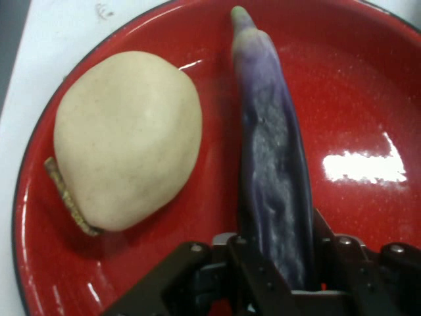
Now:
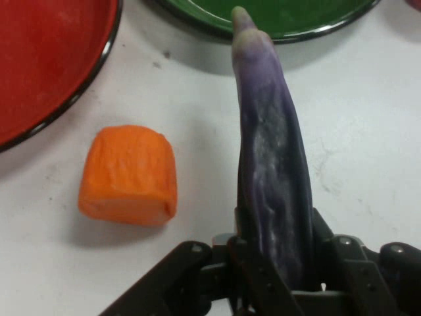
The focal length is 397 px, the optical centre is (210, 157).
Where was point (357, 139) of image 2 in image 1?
out of view
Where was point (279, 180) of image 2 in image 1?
moved
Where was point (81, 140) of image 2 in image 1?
out of view
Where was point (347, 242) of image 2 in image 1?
on the gripper
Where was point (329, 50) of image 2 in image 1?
out of view
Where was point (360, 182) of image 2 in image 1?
out of view
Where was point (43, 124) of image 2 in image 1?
out of view
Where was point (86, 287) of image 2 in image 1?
out of view
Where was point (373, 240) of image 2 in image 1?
out of view
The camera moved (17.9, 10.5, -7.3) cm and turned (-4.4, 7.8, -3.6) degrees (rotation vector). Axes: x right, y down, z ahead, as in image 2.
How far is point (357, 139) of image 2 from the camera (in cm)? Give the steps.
Match in image 1: out of view, so can't triangulate
Estimated depth ≈ 28.5 cm
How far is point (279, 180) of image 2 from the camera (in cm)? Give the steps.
Match in image 1: it moved, so can't triangulate
Estimated depth ≈ 16.5 cm
